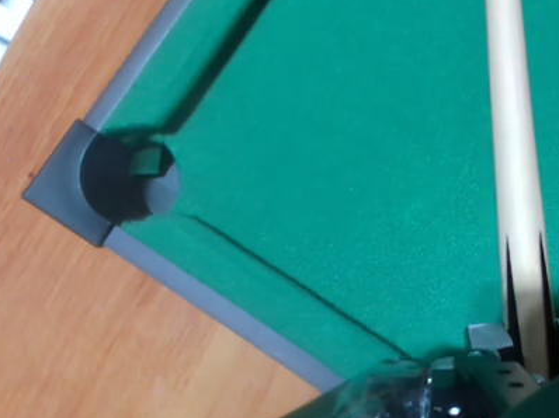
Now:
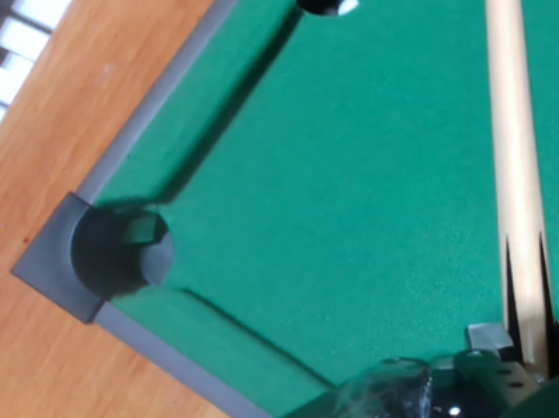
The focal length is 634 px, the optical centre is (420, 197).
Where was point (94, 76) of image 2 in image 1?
[94, 13]
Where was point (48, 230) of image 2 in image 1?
[57, 157]
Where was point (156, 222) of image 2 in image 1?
[161, 153]
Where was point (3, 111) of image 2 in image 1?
[4, 47]
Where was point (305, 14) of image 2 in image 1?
out of view
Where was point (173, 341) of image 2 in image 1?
[182, 264]
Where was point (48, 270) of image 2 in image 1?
[59, 195]
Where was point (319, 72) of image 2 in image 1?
[320, 6]
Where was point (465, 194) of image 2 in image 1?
[463, 127]
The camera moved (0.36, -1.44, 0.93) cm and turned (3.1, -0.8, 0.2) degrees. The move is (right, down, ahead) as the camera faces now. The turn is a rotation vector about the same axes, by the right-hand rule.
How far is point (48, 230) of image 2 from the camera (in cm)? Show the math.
In image 1: (57, 157)
Lens distortion: small
With the camera's turn undone = (57, 157) rotated by (-3.1, 0.8, -0.2) degrees = (69, 193)
Disparity in y = 193 - 230 = -37 px
Pixels from centre = 193 - 197 = -4 px
Depth = (focal length * move down - pixels from centre * move ahead) / disparity = (634 * (-1.44) - (-4) * 0.93) / (-37) = (-912.96 - (-3.72)) / (-37) = -909.24 / (-37) = 24.6 cm
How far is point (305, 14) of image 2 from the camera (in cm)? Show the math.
In image 1: out of view, so can't triangulate
Depth by eye ≈ 28.1 cm
